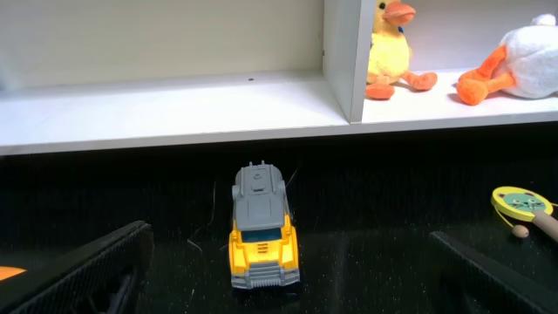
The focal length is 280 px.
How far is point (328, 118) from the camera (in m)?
0.307
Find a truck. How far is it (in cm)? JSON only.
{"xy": [261, 231], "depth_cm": 22.5}
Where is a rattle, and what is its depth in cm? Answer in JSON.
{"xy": [523, 208], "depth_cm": 28.9}
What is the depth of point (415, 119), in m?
0.294
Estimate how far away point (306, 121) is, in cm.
30.4
